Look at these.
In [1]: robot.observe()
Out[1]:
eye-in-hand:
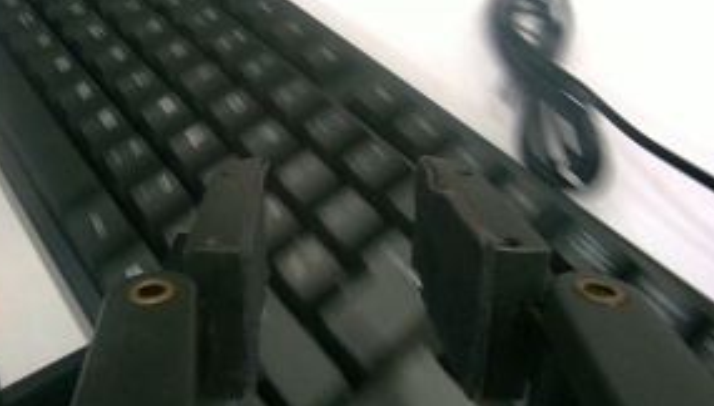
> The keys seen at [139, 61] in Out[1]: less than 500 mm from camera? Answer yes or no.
Yes.
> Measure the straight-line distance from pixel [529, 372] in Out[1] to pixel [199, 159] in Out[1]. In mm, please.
120 mm.
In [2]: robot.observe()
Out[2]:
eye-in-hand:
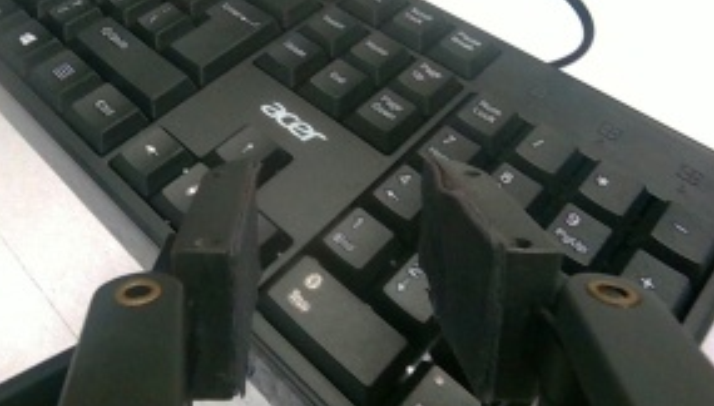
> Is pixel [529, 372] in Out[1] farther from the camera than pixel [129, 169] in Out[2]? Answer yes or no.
No.
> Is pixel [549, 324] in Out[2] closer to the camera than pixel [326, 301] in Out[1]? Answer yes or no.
Yes.
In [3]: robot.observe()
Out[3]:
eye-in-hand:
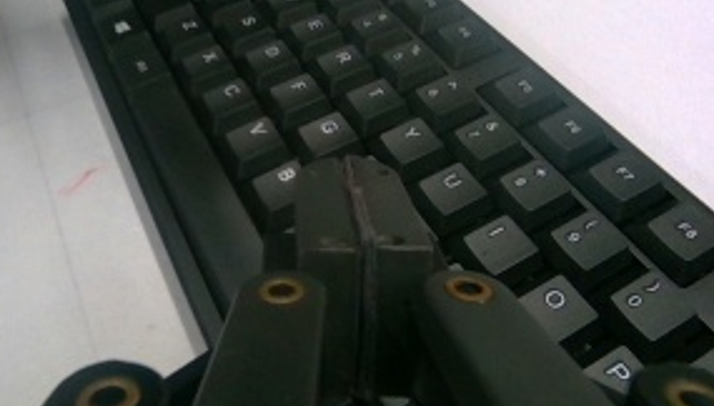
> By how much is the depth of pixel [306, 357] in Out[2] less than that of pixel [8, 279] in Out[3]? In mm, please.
23 mm.
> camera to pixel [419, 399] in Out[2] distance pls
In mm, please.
116 mm.
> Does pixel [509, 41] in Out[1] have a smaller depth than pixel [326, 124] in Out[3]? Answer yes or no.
No.
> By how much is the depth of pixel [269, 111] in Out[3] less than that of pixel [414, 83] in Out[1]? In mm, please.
58 mm.
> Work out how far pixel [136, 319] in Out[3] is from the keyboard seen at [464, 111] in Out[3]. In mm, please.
110 mm.
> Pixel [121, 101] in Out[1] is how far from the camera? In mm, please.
184 mm.
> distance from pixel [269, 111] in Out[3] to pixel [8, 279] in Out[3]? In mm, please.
91 mm.
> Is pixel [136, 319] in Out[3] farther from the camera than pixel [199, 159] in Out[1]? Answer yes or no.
No.
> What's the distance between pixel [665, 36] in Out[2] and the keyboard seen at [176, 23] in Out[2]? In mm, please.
193 mm.
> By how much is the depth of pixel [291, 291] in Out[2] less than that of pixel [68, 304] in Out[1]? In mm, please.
31 mm.
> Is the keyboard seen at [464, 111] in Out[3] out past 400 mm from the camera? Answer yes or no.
No.
